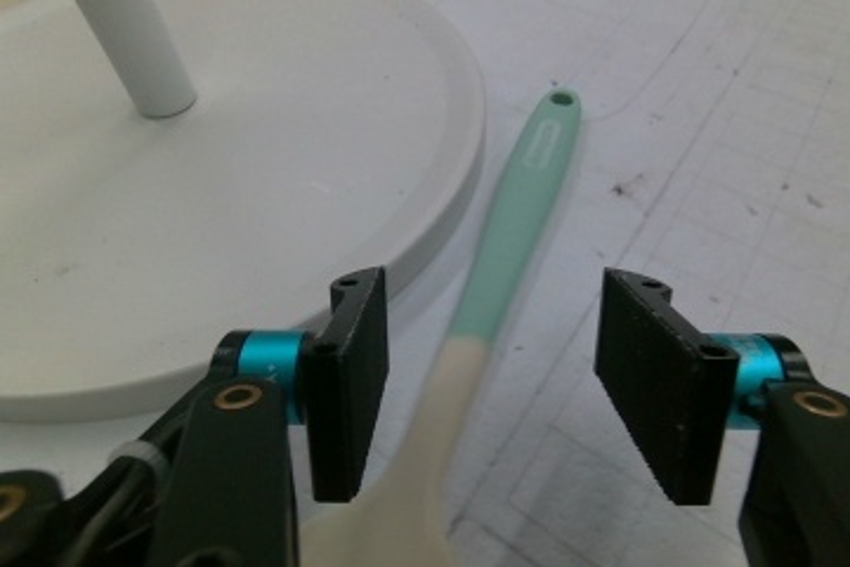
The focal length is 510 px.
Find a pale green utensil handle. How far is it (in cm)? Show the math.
Pixel: (532, 178)
Endpoints: (492, 205), (542, 225)
Apparent size = sqrt((542 - 492)^2 + (225 - 205)^2) = 54 px
Actual size ≈ 1.6 cm
Distance = focal length * actual size / apparent size = 510 * 1.6 / 54 = 15.1 cm
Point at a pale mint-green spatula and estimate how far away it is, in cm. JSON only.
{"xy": [383, 530], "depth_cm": 10.2}
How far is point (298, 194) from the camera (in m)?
0.14
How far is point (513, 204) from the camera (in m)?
0.15
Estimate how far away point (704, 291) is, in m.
0.14
